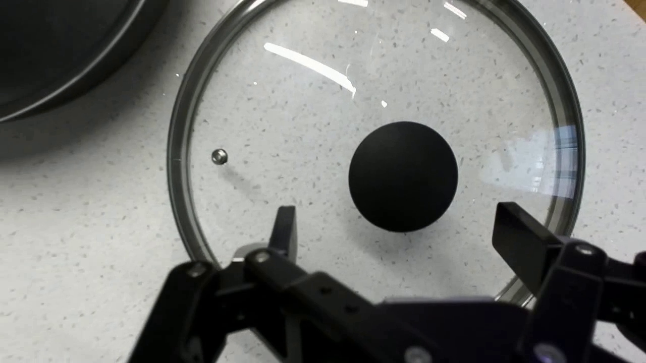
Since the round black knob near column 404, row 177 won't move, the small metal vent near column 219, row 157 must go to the right in the image to meet it.
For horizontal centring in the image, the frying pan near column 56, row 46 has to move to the right.
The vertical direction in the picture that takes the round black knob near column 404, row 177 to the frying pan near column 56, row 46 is up.
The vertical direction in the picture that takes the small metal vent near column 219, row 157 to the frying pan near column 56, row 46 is up.
